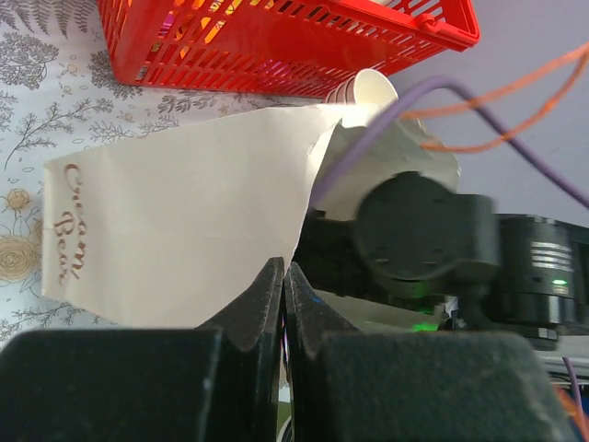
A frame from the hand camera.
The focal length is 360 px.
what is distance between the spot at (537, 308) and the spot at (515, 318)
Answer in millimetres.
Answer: 13
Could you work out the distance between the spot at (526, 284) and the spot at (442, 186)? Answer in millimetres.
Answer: 90
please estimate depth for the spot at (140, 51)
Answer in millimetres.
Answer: 342
